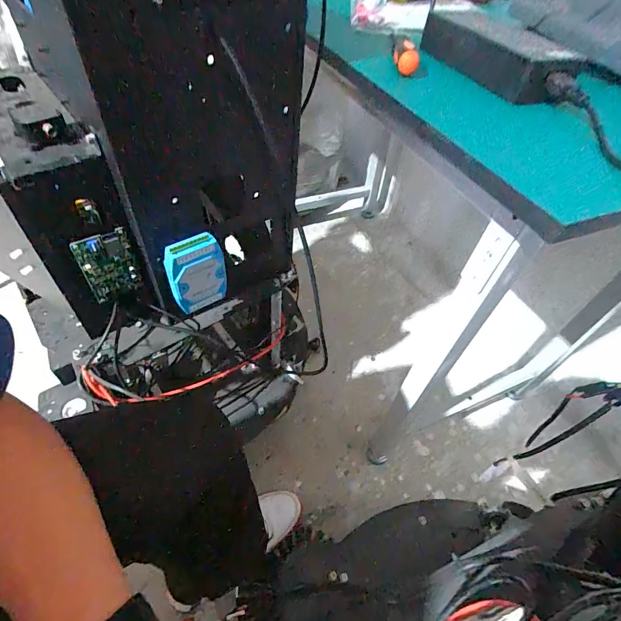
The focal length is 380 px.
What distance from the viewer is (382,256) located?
1.345 metres

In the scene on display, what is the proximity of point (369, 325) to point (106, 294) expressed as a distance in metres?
0.802

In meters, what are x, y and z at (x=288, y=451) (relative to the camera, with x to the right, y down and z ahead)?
(-0.049, 0.322, 0.862)

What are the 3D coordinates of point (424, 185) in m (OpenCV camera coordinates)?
(0.403, -0.444, 1.333)

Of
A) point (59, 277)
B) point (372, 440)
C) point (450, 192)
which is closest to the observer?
point (59, 277)

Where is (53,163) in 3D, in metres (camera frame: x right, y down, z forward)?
(-0.257, -0.146, 0.376)

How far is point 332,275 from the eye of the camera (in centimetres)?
126.3

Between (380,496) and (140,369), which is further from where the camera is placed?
(380,496)

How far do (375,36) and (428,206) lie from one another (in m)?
0.889

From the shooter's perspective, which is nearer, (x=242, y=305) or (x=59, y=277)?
(x=59, y=277)

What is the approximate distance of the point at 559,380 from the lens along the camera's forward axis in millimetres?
979

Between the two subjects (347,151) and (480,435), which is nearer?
(480,435)

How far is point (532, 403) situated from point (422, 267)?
0.539 m

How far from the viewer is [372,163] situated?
4.476 ft

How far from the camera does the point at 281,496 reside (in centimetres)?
76.4

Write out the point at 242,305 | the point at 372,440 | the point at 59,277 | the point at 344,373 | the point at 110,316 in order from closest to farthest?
the point at 59,277 → the point at 110,316 → the point at 242,305 → the point at 372,440 → the point at 344,373

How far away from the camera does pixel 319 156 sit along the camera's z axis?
4.396ft

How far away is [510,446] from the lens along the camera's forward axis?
37.04 inches

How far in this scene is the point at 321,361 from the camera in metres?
1.018

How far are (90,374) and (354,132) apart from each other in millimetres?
1088

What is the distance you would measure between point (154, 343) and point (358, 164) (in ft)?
3.875

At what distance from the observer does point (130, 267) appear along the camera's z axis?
1.564 feet

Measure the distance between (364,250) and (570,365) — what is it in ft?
2.375
